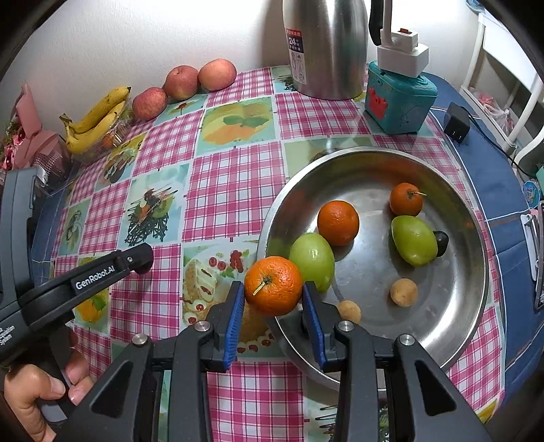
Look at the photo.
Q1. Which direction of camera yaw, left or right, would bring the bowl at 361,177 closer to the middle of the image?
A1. Right.

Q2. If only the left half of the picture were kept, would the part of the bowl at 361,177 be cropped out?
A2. Yes.

